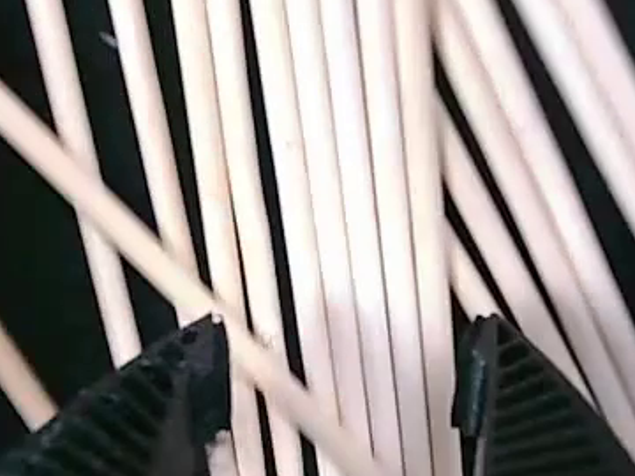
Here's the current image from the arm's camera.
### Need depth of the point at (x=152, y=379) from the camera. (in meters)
The point at (x=152, y=379) sits about 0.117 m away.

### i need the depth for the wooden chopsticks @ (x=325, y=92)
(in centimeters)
Looks like 14.5 cm.

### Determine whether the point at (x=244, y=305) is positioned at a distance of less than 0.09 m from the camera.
no

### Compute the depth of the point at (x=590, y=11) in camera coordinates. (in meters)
0.143 m from the camera.

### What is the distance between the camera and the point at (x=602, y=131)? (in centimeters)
About 14.8 cm from the camera.

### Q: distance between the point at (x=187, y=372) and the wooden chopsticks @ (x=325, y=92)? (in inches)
Looks like 2.3 in.

